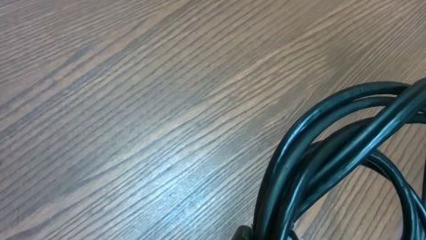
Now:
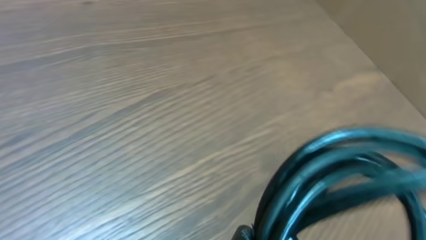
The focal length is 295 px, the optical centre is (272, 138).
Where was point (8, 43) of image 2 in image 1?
out of view
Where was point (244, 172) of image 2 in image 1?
[308, 69]
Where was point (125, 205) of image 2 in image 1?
[190, 110]
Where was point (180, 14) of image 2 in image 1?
out of view
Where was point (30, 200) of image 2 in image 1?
[103, 111]
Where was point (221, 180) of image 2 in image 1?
[283, 80]
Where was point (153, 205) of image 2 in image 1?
[217, 109]
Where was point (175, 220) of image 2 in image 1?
[241, 122]
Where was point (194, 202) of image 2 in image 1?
[259, 103]
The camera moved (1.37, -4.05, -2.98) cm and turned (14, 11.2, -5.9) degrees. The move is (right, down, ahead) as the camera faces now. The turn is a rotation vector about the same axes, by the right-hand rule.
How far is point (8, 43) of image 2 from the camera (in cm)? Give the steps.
Match in image 1: out of view, so can't triangulate
Estimated depth ≈ 35.4 cm
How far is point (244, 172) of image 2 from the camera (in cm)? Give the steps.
Match in image 1: (308, 69)
Lens distortion: small
Without the rotation = (308, 69) rotated by (-14, -11.2, 5.9) degrees = (253, 144)
Shift in y = 144 - 172 = -28 px
Pixels from centre = 144 - 138 = 6 px
Depth = (focal length · move down - pixels from centre · move ahead) / shift = (295 · (-4.05) - 6 · (-2.98)) / (-28) = (-1194.75 - (-17.88)) / (-28) = -1176.87 / (-28) = 42.0 cm
